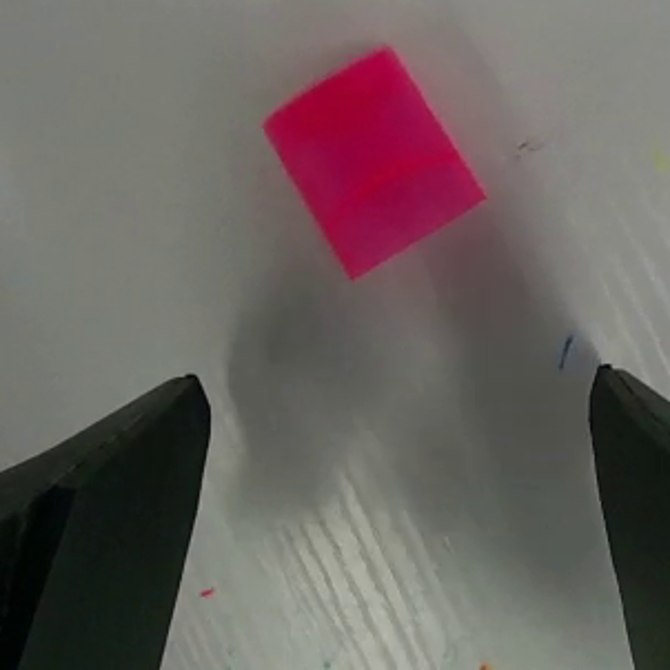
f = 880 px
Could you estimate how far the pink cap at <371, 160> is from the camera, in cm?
~14.4 cm.
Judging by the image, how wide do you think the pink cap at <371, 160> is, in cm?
~2.6 cm.
